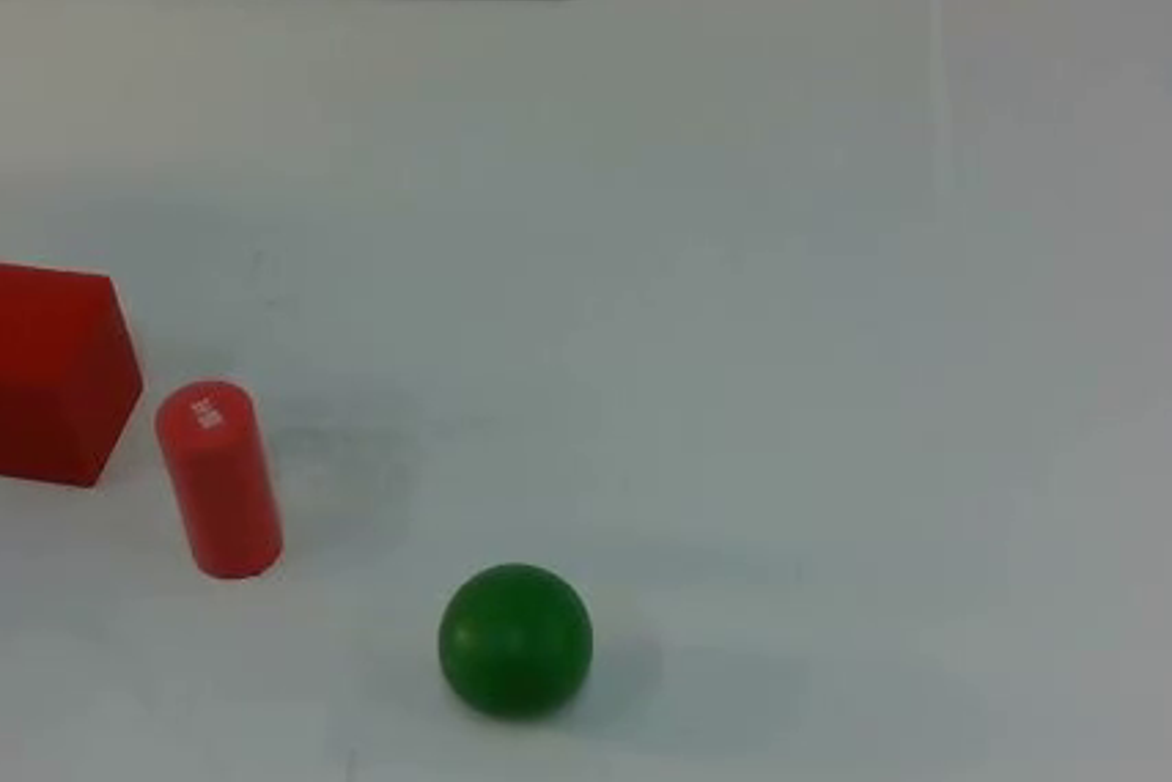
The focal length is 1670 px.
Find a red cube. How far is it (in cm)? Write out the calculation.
Location: (26, 363)
Edge pixels: (16, 475), (41, 271)
Span in the image = √((41 − 16)² + (475 − 271)²) = 206 px
Actual span ≈ 6.6 cm
Depth = focal length × actual span ÷ span in the image = 1670 × 6.6 ÷ 206 = 53.5 cm
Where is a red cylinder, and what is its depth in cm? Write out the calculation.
Location: (207, 429)
Edge pixels: (176, 491), (267, 468)
Span in the image = √((267 − 176)² + (491 − 468)²) = 94 px
Actual span ≈ 2.7 cm
Depth = focal length × actual span ÷ span in the image = 1670 × 2.7 ÷ 94 = 48.0 cm
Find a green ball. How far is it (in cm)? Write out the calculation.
Location: (511, 637)
Edge pixels: (440, 642), (591, 642)
Span in the image = 591 − 440 = 151 px
Actual span ≈ 4.2 cm
Depth = focal length × actual span ÷ span in the image = 1670 × 4.2 ÷ 151 = 46.5 cm
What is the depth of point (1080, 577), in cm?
50.3
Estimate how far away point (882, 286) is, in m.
0.595
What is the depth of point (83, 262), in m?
0.624
